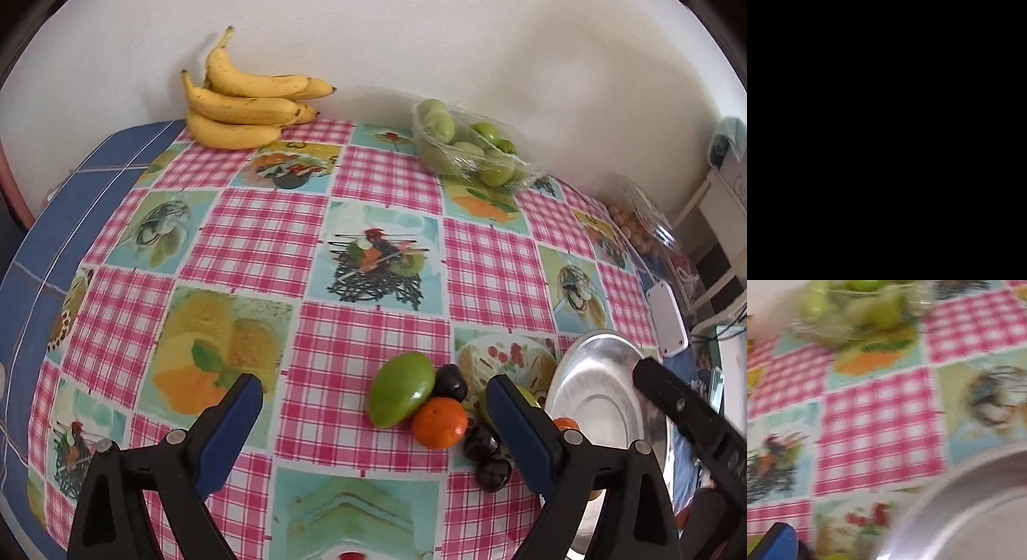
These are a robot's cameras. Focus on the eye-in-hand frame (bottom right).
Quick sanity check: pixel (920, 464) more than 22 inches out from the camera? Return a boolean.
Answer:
False
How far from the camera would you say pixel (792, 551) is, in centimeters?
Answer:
10.5 centimeters
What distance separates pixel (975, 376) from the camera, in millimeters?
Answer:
285 millimeters
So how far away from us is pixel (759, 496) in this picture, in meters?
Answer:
0.299 meters
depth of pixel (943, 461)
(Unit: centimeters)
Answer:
24.6 centimeters
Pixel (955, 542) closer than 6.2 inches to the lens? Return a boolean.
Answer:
False
